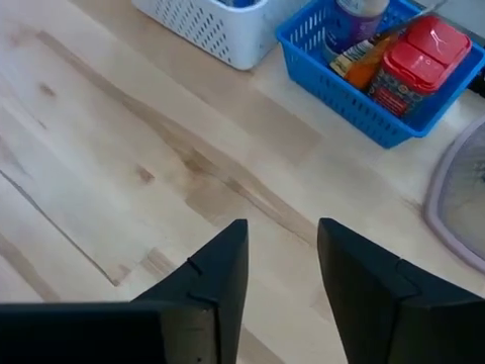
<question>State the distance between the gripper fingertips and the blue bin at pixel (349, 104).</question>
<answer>0.211 meters</answer>
